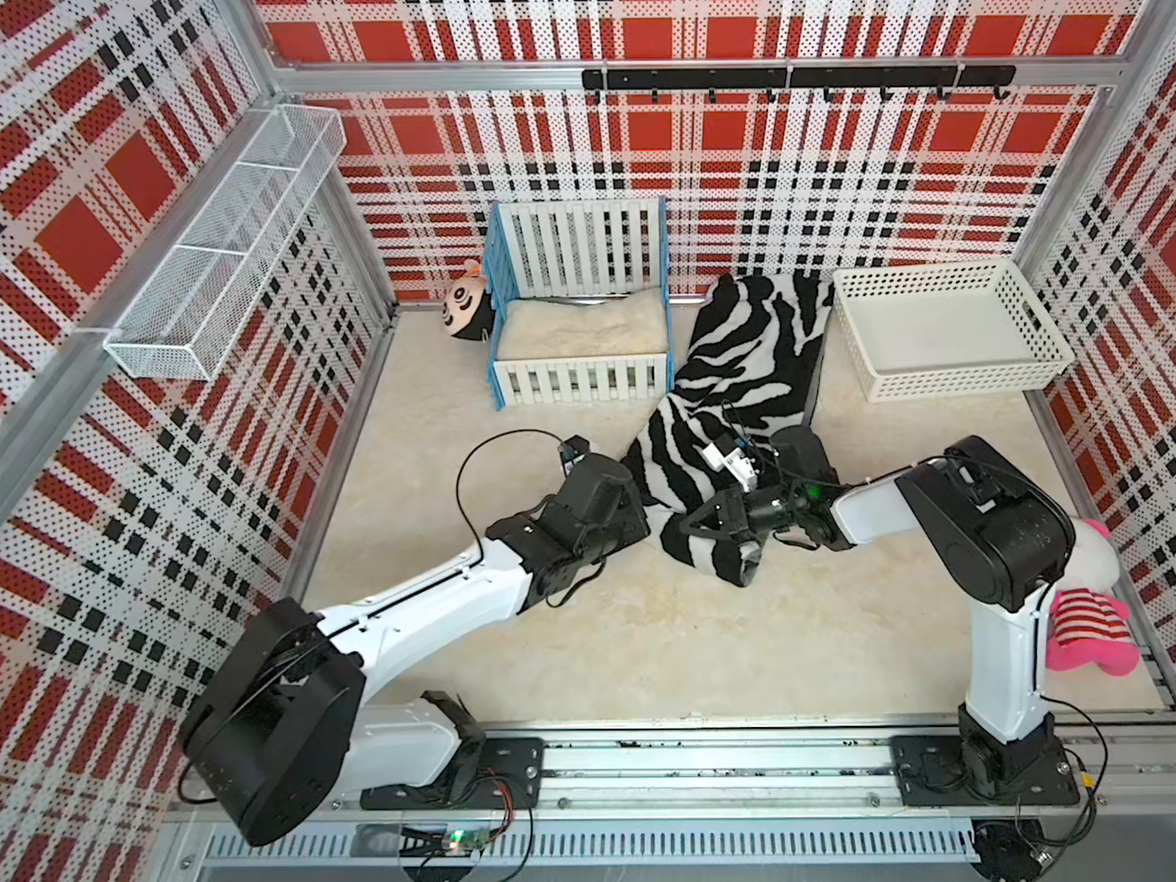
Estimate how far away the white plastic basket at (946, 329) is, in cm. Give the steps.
Actual span ≈ 36.6 cm
Edge pixels: (841, 336), (1052, 322)
Span in the image = √((1052 - 841)² + (336 - 322)²) = 211 px
Focal length ≈ 650 px
Distance = focal length × actual span / span in the image = 650 × 36.6 / 211 = 112.7 cm
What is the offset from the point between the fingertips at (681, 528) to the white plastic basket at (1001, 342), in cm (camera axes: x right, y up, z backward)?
58.5, 26.8, -27.7
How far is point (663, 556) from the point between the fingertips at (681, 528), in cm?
4.7
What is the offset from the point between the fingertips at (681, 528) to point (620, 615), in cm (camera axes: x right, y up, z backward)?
-8.3, -10.8, 3.1
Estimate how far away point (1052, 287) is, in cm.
113.2
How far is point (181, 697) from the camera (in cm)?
75.8
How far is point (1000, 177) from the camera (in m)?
1.074
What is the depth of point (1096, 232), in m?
1.020
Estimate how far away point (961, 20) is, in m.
0.877
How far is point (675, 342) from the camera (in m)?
1.171
